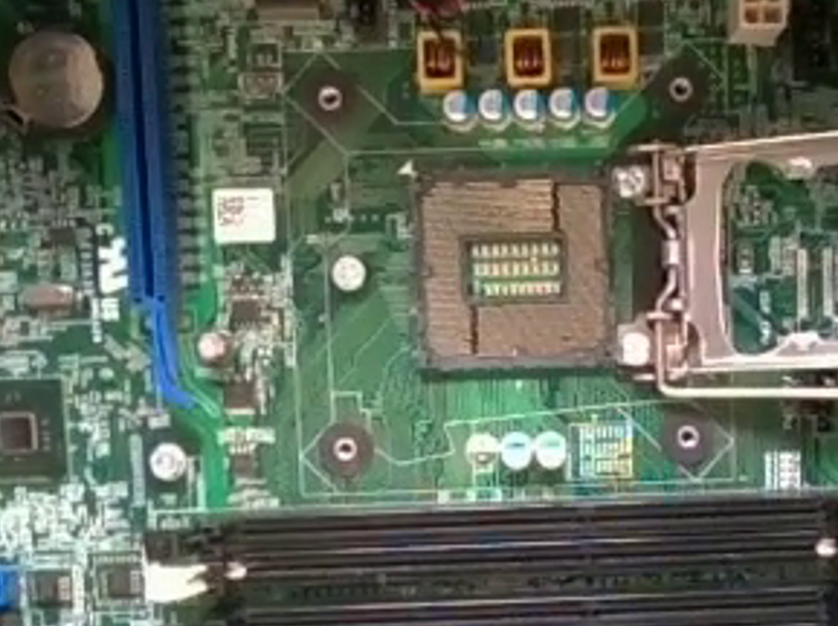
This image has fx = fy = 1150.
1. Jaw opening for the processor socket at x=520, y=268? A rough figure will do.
40mm
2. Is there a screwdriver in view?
No, there is no screwdriver in view.
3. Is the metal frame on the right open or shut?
The metal frame is swung open.
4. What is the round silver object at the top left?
It is a coin-cell battery.
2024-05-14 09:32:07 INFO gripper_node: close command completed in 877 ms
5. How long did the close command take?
877 ms
